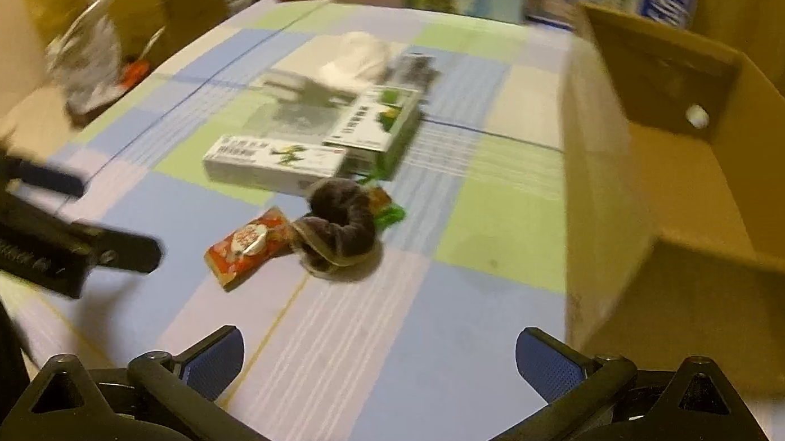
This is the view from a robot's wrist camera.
For a grab at the centre of this view, which way should the robot correct to get the cardboard box at pixel (647, 197), left or right? Format: JSON
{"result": "right"}
If you cut the photo in half but wanted to keep the part of the cardboard box at pixel (647, 197), which half would you keep, left or right? Format: JSON
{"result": "right"}
